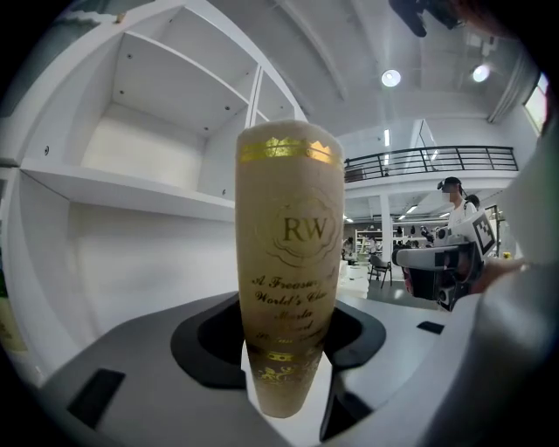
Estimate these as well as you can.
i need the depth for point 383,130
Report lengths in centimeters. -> 333.8 centimeters
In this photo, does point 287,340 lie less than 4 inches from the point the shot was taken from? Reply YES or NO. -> YES
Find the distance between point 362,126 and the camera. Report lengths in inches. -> 137.4 inches
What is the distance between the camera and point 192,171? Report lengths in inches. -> 15.8 inches
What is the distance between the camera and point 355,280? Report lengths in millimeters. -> 1171 millimeters
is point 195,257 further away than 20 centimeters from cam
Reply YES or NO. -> YES
